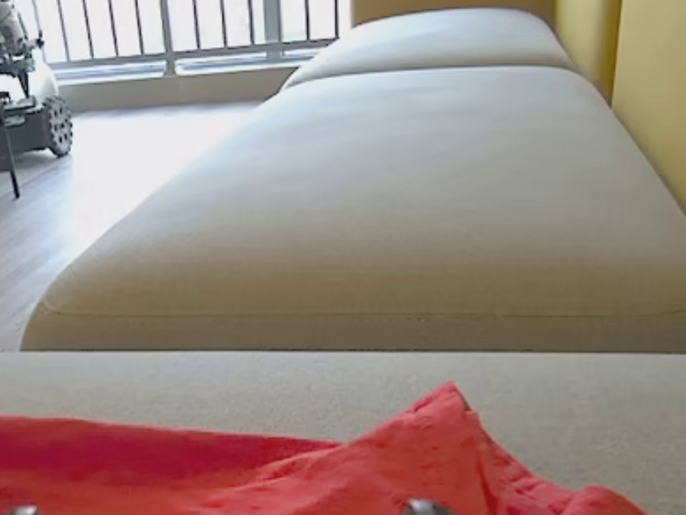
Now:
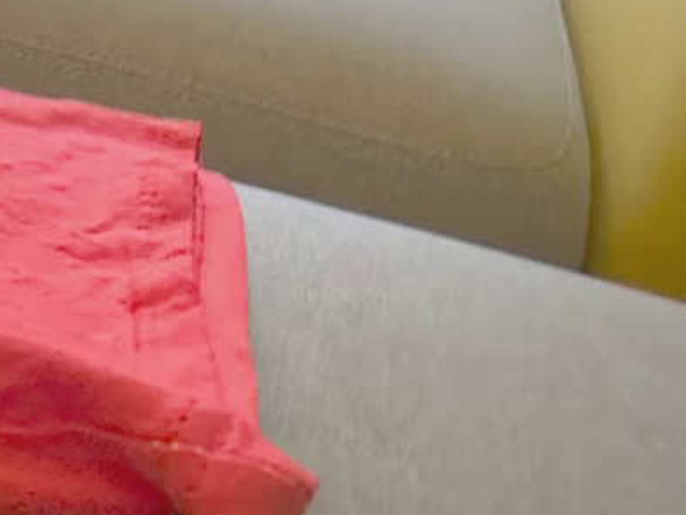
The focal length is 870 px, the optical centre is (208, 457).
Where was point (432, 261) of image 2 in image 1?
[641, 356]
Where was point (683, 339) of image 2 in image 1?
out of view
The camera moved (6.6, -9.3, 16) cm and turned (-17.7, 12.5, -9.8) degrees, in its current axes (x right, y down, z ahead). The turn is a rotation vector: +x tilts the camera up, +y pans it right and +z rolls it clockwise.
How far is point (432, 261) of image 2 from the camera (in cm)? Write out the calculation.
Match in image 1: (641, 356)
Lens distortion: small
Corrected for the turn = (641, 356) rotated by (17.7, -12.5, 9.8) degrees = (479, 147)
Disparity in y = 147 - 261 = -114 px
Pixels from centre = 147 - 457 = -310 px
Depth = (focal length * move down - pixels from centre * move ahead) / disparity = (870 * (-9.3) - (-310) * 16) / (-114) = (-8091 - (-4960)) / (-114) = -3131 / (-114) = 27.5 cm
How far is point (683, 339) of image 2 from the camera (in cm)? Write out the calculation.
Match in image 1: out of view, so can't triangulate
Depth ≈ 27.7 cm
